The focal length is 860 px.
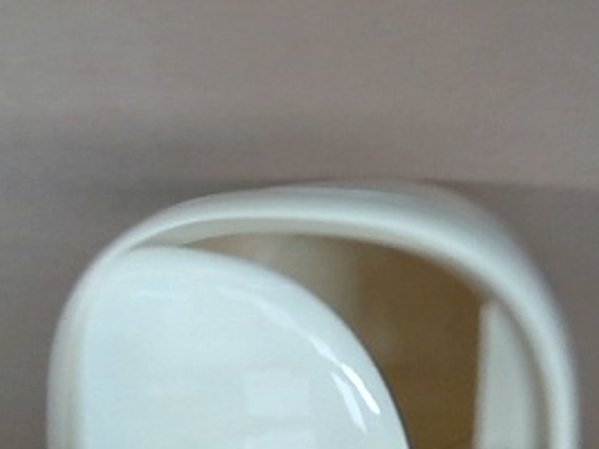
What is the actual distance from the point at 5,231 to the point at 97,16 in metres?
0.099

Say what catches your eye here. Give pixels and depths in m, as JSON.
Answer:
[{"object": "trash can", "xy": [542, 349], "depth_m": 0.193}]

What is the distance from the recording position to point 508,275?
0.194 m

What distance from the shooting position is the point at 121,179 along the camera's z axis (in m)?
0.360

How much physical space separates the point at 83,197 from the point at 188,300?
8.29 inches

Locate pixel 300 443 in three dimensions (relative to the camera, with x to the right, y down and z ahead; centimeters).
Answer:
(0.0, 4.1, 15.9)

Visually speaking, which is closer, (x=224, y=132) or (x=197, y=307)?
(x=197, y=307)

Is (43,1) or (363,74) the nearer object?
(363,74)

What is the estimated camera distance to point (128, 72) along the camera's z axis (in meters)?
0.354

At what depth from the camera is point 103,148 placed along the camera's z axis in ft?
1.181

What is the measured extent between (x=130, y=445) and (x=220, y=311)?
0.034m

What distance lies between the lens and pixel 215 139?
1.142 feet

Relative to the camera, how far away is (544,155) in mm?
317

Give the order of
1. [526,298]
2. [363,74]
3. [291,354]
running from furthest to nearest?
[363,74], [526,298], [291,354]

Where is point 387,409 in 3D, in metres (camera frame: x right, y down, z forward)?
(0.016, 0.034, 0.155)

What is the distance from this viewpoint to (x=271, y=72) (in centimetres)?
33.9

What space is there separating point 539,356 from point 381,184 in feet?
0.487

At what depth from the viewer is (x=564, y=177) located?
31.6 cm
